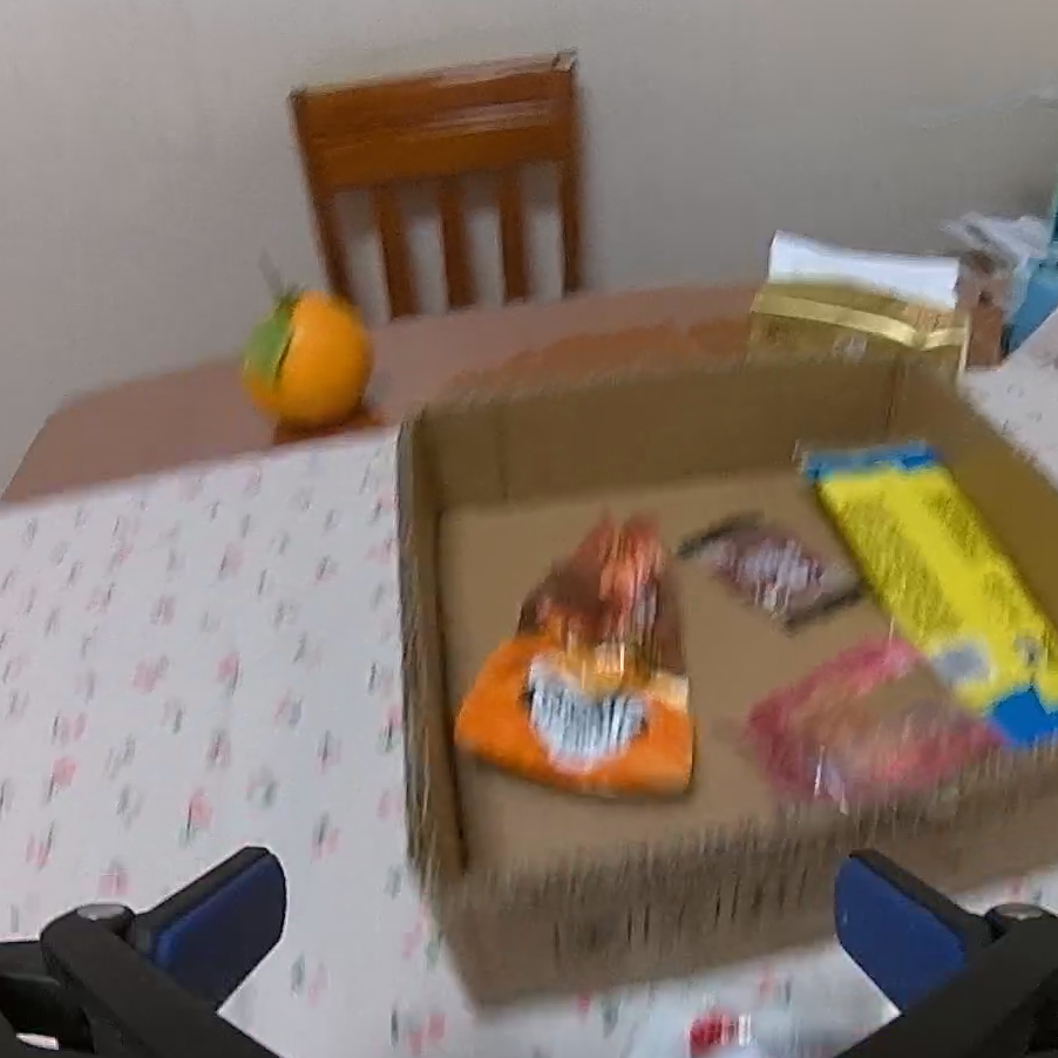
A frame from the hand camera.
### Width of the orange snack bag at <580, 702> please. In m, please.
Around 0.068 m

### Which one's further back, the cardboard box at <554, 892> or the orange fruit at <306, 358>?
The orange fruit

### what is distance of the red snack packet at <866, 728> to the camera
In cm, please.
Around 26.5 cm

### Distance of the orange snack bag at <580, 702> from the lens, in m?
Around 0.285 m

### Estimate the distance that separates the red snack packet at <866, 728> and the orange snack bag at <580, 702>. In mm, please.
Around 93 mm

